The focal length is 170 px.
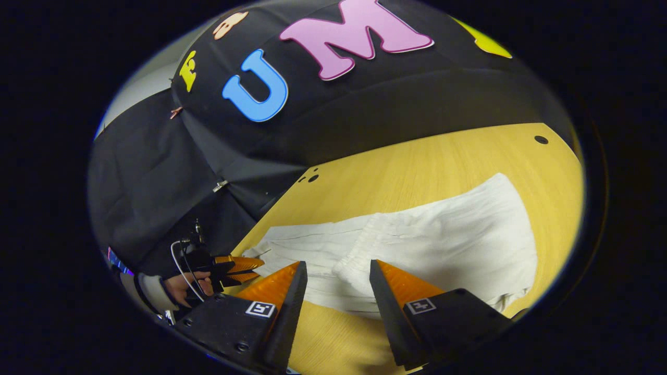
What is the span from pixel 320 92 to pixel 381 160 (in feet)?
1.15

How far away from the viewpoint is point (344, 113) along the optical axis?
1.778ft

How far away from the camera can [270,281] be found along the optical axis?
0.338ft

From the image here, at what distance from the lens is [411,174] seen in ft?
1.28

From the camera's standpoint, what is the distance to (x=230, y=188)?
85.4 cm

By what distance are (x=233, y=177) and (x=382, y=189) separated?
805 millimetres

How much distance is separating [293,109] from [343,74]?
0.26 m

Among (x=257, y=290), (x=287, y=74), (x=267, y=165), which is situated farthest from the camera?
(x=267, y=165)

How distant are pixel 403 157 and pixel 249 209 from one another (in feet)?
3.02

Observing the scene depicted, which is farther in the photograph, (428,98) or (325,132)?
(325,132)

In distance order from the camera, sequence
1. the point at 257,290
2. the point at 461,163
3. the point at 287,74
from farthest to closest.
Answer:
the point at 287,74, the point at 461,163, the point at 257,290

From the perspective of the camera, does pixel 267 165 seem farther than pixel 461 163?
Yes

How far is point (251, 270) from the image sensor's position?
1.038 feet

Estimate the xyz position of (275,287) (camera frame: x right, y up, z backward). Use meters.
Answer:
(-0.042, -0.077, -0.095)

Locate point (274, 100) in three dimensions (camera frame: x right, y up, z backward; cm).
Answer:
(-24.3, 42.0, -55.2)

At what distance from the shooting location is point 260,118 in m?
0.61

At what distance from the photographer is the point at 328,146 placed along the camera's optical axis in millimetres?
678

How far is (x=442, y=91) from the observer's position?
1.106ft

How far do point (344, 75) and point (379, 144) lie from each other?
1.049 feet

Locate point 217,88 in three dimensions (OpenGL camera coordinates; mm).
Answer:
(-560, 559, -492)

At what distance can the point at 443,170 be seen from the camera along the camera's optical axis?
0.34 m

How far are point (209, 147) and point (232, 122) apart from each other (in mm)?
222

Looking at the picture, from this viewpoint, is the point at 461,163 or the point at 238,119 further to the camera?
the point at 238,119
